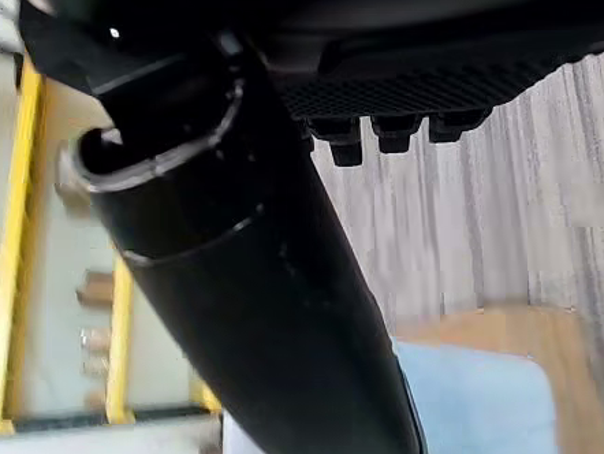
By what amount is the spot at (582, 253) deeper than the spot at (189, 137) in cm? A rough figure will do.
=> 52 centimetres
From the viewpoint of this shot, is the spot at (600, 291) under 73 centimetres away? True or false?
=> True
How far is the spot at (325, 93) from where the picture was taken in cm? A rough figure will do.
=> 7 centimetres
